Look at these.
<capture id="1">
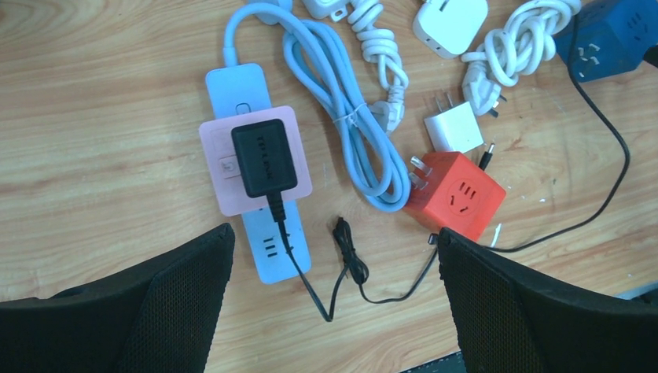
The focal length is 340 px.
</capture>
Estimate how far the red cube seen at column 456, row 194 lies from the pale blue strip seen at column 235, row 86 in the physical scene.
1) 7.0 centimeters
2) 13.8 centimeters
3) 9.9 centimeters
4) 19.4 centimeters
4
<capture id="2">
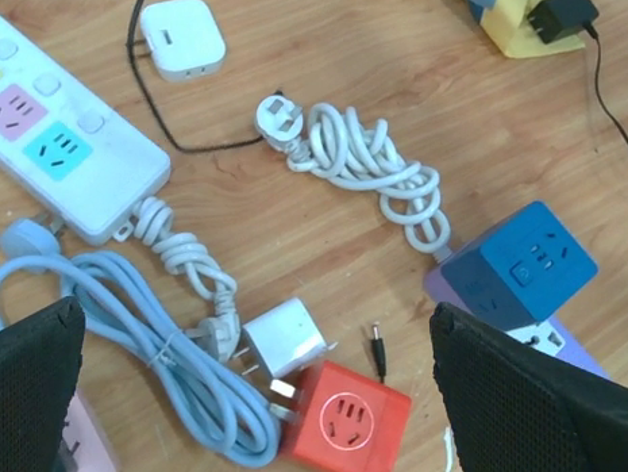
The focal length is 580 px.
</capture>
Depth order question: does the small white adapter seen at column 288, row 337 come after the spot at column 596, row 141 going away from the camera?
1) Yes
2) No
2
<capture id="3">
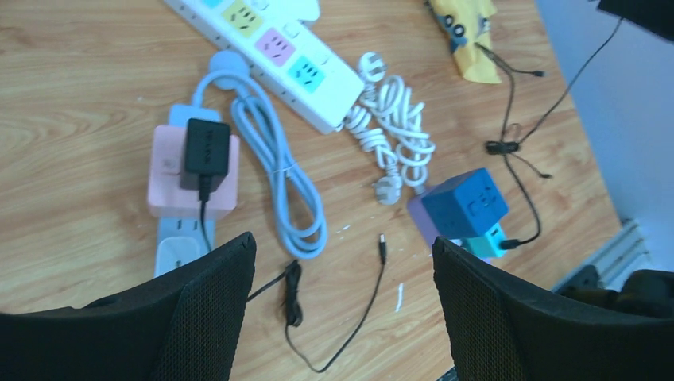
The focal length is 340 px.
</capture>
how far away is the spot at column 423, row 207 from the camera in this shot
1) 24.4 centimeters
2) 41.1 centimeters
2
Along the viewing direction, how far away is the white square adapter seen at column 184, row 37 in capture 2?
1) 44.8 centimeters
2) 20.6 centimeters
1
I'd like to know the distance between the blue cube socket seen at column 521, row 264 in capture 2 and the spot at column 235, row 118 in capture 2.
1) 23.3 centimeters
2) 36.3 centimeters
1
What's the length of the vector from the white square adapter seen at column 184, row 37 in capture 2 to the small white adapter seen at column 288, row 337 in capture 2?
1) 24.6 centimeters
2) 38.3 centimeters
1
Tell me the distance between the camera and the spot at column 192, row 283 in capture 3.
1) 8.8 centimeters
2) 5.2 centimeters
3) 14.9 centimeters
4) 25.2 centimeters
1
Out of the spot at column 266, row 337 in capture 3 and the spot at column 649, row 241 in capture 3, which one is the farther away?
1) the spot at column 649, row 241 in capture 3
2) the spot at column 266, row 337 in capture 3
1
